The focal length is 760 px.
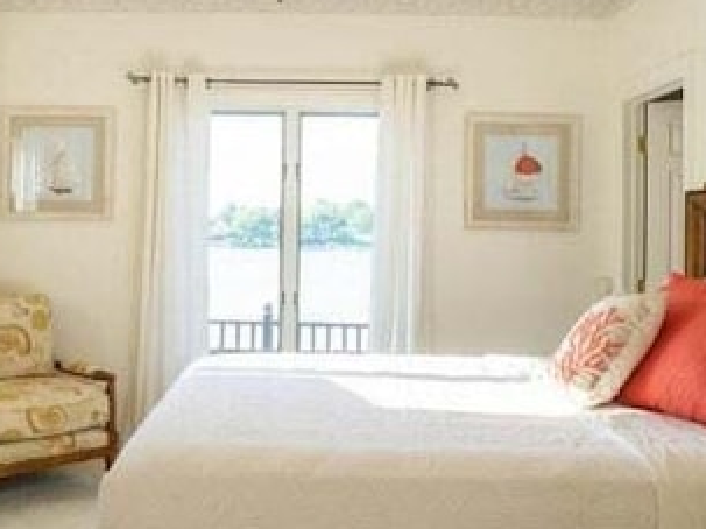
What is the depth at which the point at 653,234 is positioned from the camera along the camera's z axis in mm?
3999

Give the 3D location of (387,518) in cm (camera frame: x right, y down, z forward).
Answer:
(7, 53, 162)

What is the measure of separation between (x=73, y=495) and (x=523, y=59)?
10.5 ft

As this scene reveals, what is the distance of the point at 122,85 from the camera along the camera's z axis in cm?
403

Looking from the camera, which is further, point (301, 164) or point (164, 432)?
point (301, 164)

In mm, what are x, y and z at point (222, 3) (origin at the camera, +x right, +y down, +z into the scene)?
(-722, -1431, 4025)

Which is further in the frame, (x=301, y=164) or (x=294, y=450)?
(x=301, y=164)

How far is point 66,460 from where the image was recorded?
329cm

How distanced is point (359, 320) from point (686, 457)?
8.55 feet

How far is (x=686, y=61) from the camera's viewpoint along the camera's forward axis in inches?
135

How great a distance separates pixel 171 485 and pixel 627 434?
1.11 m

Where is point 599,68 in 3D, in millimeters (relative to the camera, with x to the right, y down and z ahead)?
(1331, -1076, 4243)

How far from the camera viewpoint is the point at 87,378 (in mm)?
3608

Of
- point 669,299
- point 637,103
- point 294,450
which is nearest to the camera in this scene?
point 294,450

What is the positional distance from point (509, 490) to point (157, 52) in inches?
127

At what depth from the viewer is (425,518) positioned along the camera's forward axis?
1624mm

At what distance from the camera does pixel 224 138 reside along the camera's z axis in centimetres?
416

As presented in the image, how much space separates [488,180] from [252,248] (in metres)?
1.35

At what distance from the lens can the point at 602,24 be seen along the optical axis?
4221mm

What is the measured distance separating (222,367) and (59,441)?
1.12m

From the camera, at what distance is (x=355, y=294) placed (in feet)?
14.0

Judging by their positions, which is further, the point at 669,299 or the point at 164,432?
the point at 669,299

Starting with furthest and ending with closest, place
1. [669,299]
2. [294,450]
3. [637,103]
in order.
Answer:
[637,103], [669,299], [294,450]
